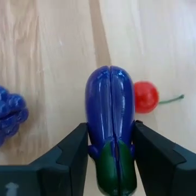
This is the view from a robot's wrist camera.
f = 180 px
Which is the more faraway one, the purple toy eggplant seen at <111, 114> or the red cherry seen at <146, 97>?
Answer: The red cherry.
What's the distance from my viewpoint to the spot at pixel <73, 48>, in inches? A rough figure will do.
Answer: About 6 inches.
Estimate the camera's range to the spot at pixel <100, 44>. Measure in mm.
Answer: About 151 millimetres.
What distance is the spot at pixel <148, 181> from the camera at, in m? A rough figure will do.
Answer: About 0.08 metres.
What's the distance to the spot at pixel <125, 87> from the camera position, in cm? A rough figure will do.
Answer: About 10 centimetres.
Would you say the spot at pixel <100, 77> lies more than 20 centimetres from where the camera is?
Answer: Nope.
